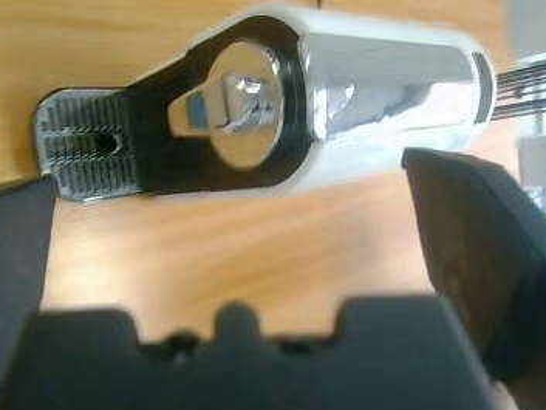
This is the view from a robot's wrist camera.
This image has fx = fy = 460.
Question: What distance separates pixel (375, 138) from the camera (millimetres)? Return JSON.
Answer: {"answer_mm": 252}

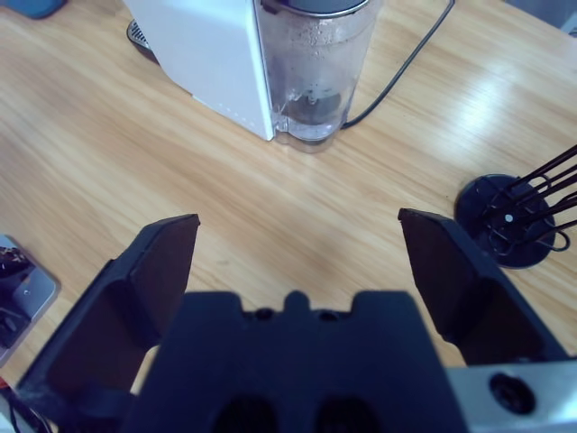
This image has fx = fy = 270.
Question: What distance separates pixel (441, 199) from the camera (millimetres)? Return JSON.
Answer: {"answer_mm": 313}

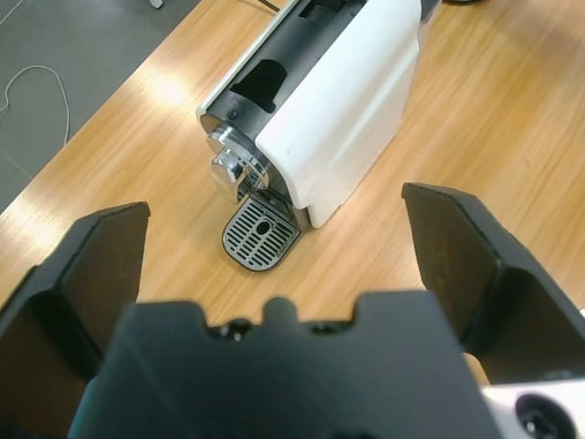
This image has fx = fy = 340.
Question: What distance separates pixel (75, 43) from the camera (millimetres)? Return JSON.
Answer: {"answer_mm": 1702}

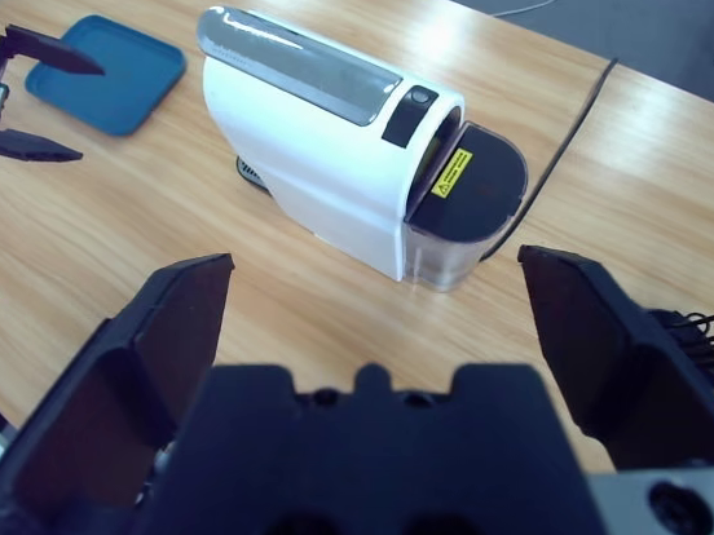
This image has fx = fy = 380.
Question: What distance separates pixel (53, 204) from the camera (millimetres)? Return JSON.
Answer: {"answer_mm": 543}

